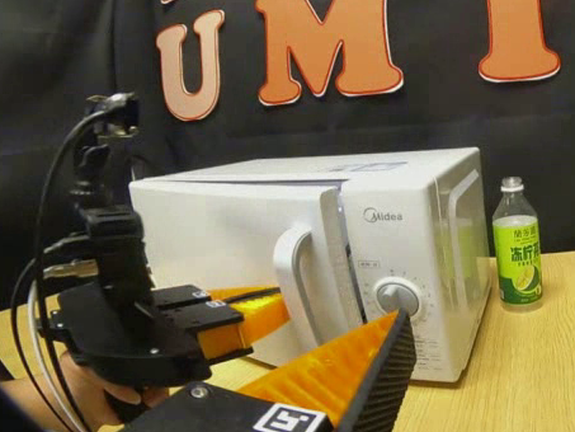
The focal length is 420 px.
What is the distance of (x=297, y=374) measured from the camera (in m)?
0.124

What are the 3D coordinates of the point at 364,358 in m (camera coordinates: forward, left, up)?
(0.130, -0.021, -0.055)

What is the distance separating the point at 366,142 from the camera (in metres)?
0.767

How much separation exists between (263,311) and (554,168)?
577mm

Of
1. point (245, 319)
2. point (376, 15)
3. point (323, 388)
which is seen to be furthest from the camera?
point (376, 15)

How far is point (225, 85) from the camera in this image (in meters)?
0.927

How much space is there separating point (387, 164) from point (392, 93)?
1.182ft

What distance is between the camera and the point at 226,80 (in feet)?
3.024

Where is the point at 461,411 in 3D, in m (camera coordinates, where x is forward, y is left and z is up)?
(0.323, -0.131, -0.217)

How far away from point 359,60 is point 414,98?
0.140m

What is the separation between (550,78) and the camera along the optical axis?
54.0 cm

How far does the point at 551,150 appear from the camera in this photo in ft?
1.896

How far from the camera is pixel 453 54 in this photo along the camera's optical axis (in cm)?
62.1

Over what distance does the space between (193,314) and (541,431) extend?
290 millimetres

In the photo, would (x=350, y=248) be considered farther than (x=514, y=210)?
No

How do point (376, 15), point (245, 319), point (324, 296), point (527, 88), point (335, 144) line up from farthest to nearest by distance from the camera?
point (335, 144) → point (376, 15) → point (527, 88) → point (324, 296) → point (245, 319)

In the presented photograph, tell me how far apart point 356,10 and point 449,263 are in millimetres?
613

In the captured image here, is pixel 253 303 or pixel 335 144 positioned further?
pixel 335 144

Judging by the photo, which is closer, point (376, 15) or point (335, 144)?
point (376, 15)

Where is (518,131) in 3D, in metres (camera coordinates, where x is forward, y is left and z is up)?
(0.601, -0.396, 0.163)

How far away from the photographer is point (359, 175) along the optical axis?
0.358 m

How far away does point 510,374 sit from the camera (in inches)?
13.73

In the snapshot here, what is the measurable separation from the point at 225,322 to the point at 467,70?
0.618m
